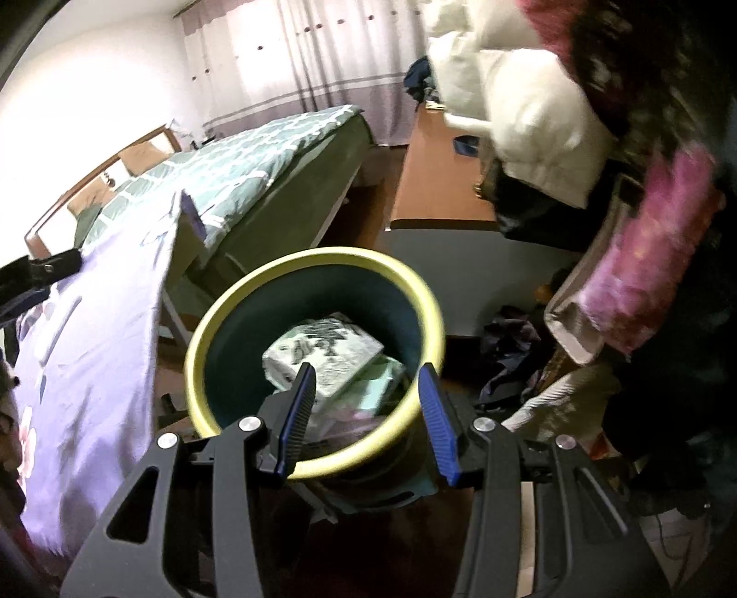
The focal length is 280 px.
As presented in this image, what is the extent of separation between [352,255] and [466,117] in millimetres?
212

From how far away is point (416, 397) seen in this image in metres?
0.175

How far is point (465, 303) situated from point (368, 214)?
124.5 cm

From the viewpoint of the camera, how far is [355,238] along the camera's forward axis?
5.215ft

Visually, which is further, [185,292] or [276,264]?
[185,292]

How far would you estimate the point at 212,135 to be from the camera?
106.37 inches

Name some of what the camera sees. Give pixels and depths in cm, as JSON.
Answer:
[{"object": "grey cabinet", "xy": [461, 276], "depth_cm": 61.7}, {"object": "pale green wrapper", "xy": [383, 387], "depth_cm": 27.7}, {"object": "bin", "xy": [318, 258], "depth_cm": 30.6}, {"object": "printed carton", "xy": [327, 352], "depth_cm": 27.4}]

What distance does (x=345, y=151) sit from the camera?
4.850ft

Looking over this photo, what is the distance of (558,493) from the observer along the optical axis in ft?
0.149

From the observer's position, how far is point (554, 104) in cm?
13.1

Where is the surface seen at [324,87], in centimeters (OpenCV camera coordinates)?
(-41.3, -215.6, 223.1)

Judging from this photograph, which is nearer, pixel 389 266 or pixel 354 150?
pixel 389 266

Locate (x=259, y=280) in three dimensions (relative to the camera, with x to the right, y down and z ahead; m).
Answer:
(-0.120, -0.023, 0.303)

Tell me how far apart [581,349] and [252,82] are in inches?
136.97

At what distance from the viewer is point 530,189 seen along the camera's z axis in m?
0.290

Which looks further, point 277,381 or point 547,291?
point 547,291

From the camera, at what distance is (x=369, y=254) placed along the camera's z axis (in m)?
0.284

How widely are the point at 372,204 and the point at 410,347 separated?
1.714 m
